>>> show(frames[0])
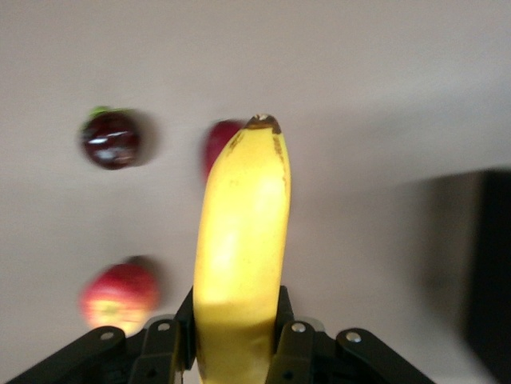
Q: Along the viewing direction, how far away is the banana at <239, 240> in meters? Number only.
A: 0.12
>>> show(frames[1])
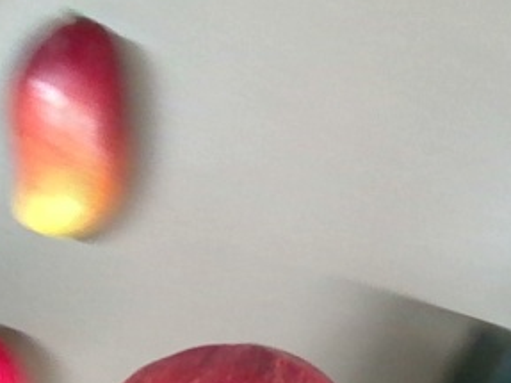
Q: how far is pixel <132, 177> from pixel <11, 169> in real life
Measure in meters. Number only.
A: 0.07
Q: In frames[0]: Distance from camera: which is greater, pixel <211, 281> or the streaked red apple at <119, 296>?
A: streaked red apple at <119, 296>
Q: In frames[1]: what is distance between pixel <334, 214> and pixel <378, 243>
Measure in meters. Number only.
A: 0.03
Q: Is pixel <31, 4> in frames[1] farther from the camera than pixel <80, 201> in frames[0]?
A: Yep
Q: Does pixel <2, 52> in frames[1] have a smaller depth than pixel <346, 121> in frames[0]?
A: Nope
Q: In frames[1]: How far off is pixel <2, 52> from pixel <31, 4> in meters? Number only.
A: 0.03
